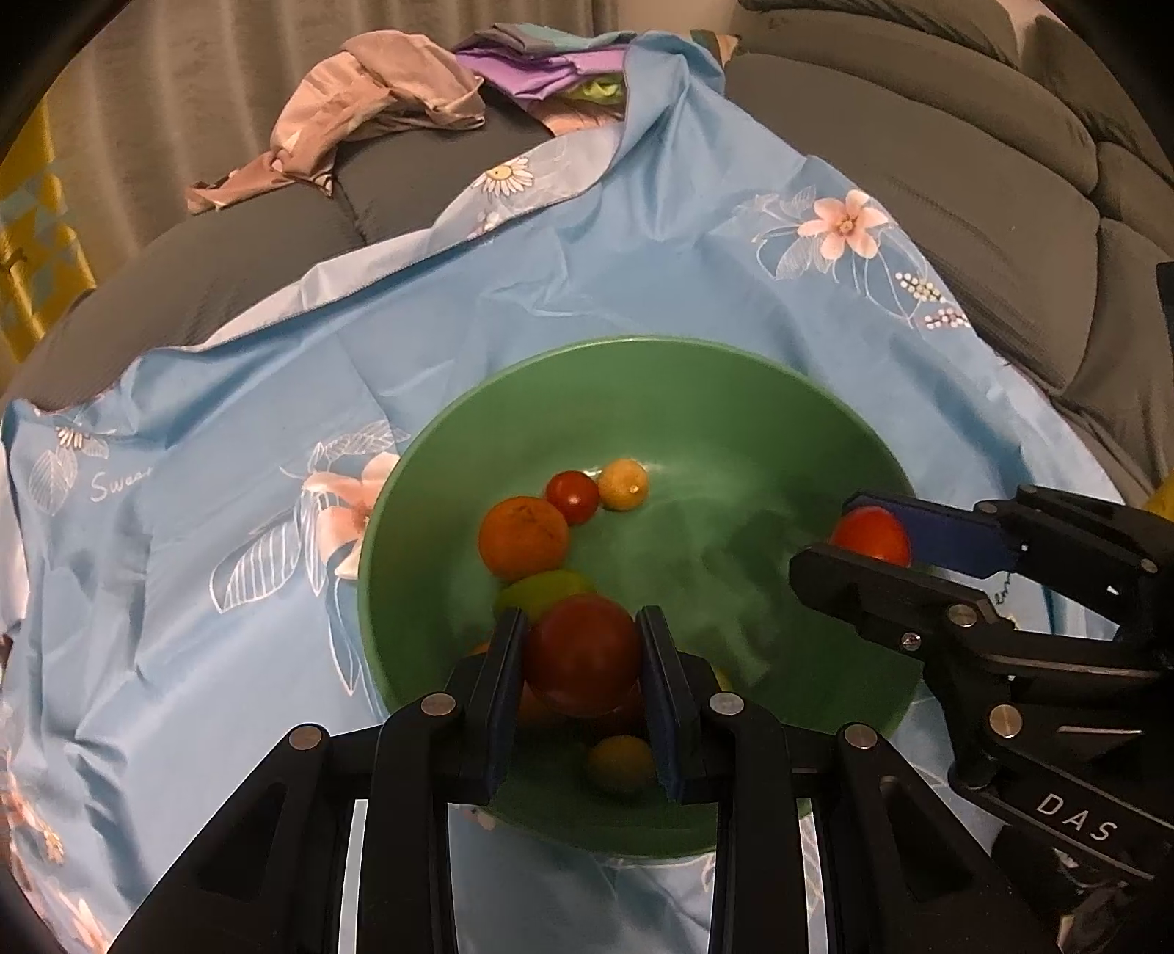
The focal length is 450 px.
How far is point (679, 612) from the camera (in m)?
0.20
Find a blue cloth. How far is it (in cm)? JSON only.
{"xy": [219, 410], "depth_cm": 34.1}
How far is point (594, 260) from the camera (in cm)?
41.2
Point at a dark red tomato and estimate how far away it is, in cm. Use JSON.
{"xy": [582, 660], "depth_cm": 9.8}
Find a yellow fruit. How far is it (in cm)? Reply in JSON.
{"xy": [622, 483], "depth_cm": 22.2}
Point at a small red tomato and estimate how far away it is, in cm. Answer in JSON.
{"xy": [573, 497], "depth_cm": 22.1}
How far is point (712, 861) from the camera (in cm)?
13.0
